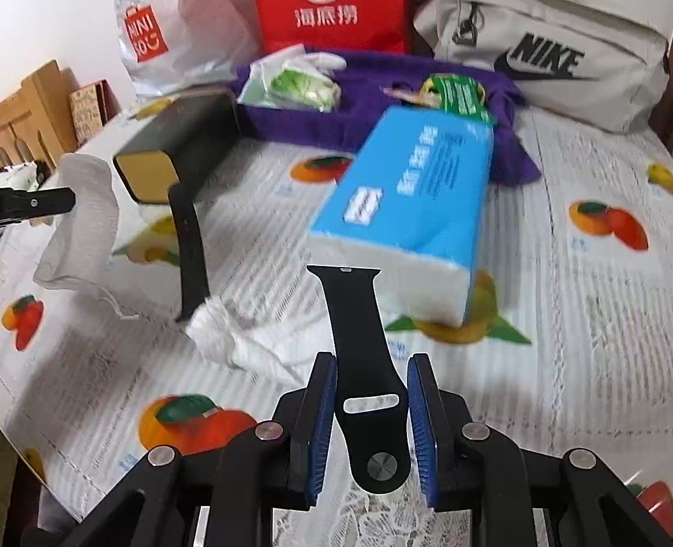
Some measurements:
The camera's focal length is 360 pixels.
Judging by depth only, is point (374, 369) nearer to the viewer than point (81, 324)?
(A) Yes (B) No
(A)
Could you estimate how far point (464, 390) is from the camera?
(A) 84 millimetres (B) 175 millimetres (C) 768 millimetres (D) 367 millimetres
(B)
Could you check if point (489, 94) is closer to the camera than 600 millimetres?
(A) No (B) Yes
(B)
What depth would a depth sensor at the camera report for point (509, 295)?
(A) 210 millimetres (B) 121 millimetres
(A)
